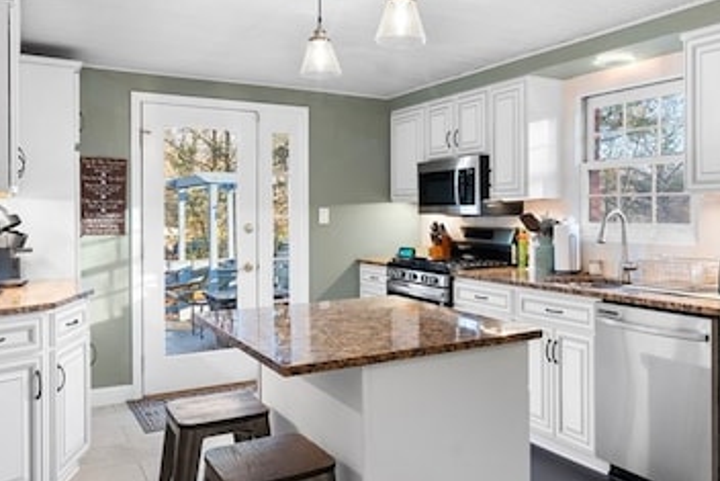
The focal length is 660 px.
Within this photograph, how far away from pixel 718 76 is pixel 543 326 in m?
1.53

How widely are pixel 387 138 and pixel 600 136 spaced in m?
2.11

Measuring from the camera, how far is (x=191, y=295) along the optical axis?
4.98m

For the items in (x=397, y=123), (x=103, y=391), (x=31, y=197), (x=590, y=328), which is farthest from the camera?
(x=397, y=123)

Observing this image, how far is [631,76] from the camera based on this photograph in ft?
12.5

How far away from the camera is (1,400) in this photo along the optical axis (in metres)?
2.90

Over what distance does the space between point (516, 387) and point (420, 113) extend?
3.39 m

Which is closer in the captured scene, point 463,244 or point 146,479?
point 146,479

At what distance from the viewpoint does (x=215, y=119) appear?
5.01m

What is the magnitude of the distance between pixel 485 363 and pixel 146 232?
334 centimetres

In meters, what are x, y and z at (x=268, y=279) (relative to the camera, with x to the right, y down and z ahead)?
(-0.70, 0.30, 5.24)

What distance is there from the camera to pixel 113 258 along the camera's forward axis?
15.5ft

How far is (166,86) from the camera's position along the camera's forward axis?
16.0 ft

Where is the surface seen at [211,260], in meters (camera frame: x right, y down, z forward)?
(-1.09, 0.14, 5.03)

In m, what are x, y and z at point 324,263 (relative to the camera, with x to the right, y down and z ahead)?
(-0.28, 0.18, 5.47)

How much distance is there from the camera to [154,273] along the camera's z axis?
4856 mm

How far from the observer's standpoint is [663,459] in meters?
2.90

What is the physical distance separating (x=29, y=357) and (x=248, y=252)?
2.28 m

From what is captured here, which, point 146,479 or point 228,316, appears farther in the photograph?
point 146,479

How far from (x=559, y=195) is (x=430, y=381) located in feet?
8.29

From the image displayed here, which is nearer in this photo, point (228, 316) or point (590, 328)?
point (228, 316)

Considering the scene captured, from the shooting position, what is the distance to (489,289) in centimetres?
393

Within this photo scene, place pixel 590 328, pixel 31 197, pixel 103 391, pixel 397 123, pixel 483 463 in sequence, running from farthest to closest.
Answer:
pixel 397 123 → pixel 103 391 → pixel 31 197 → pixel 590 328 → pixel 483 463
